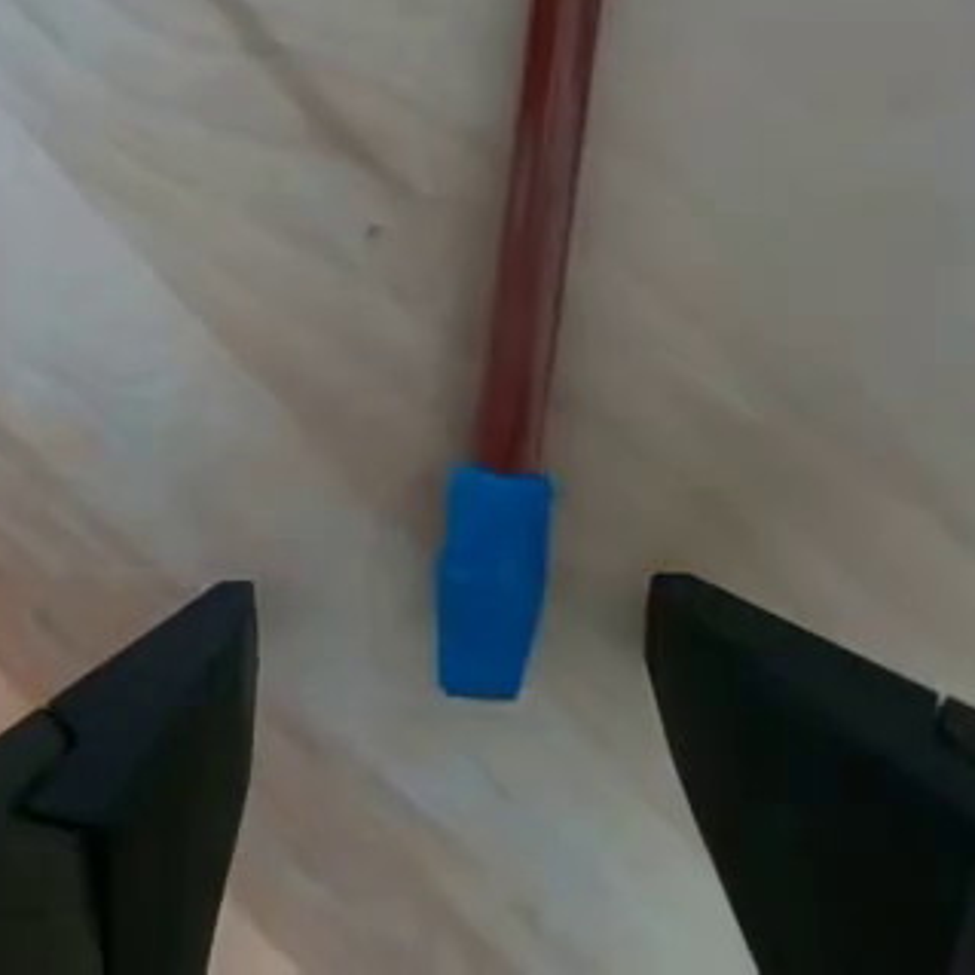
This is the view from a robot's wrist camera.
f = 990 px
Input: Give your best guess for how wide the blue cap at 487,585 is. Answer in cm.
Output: Best guess: 1.2 cm.
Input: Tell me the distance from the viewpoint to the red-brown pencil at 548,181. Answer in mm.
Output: Looks like 103 mm.
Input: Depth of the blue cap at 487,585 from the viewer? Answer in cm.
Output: Roughly 10.8 cm from the viewpoint.
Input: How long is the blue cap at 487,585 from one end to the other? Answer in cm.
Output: 2.6 cm, roughly.
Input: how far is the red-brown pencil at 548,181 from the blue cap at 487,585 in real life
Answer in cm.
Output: Close to 4.3 cm.
